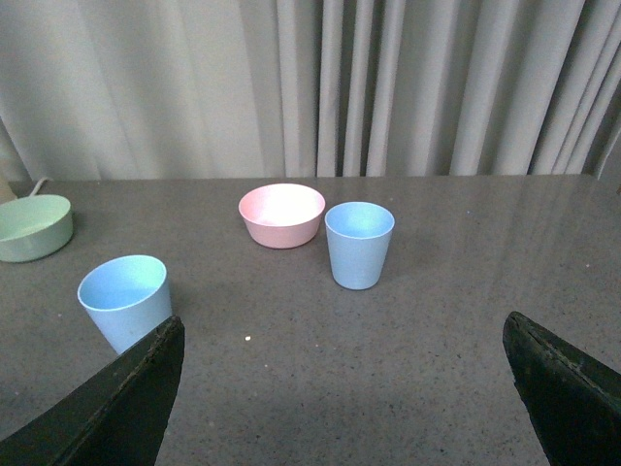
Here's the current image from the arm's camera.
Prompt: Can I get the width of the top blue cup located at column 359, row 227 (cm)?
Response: 6.4 centimeters

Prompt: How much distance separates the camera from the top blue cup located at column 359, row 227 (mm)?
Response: 467 millimeters

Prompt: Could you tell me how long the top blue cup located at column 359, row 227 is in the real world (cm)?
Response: 10.2 centimeters

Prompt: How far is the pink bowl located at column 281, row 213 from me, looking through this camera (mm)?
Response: 595 millimeters

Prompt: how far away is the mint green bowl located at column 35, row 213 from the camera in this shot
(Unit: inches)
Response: 22.8 inches

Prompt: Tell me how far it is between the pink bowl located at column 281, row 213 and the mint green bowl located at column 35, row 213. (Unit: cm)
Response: 37.3 centimeters

